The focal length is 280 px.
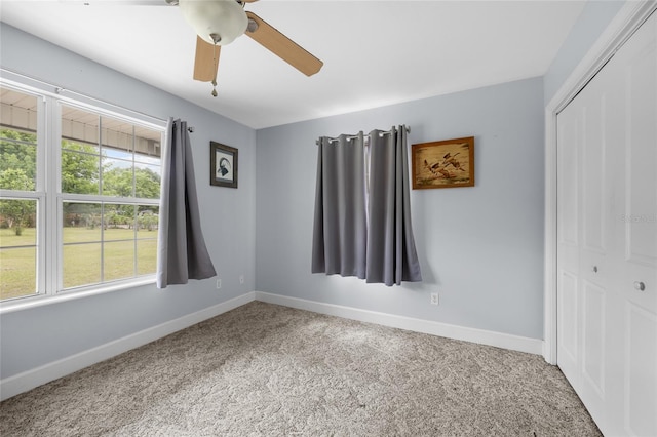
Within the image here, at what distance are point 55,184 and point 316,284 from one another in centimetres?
254

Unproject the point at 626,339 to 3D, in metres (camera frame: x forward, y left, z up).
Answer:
(1.28, -1.37, -0.56)

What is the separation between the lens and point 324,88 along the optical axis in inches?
104

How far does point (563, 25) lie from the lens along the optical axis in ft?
5.76

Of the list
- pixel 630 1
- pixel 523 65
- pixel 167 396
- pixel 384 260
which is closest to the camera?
pixel 630 1

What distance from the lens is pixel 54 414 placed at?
5.37 ft

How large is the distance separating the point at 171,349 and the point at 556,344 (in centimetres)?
316

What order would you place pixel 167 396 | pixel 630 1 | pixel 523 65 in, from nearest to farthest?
1. pixel 630 1
2. pixel 167 396
3. pixel 523 65

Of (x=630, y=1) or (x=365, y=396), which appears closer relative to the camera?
(x=630, y=1)

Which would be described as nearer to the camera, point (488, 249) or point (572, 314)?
point (572, 314)

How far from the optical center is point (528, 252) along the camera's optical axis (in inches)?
94.9

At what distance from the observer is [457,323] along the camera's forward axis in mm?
2668

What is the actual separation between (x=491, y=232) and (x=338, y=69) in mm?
1972

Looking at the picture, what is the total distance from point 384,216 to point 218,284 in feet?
6.87

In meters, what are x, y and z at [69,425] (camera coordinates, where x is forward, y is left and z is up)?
(1.56, 1.45, -1.16)

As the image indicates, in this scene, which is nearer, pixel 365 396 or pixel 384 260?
pixel 365 396

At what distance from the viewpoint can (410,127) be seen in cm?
287

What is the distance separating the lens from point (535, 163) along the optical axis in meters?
2.37

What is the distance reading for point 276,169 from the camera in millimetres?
3676

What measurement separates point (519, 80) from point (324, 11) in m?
1.86

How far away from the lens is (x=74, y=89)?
2094 millimetres

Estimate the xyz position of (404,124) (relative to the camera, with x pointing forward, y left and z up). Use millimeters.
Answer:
(2904, -798, 981)

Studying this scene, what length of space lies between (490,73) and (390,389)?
2.60 metres
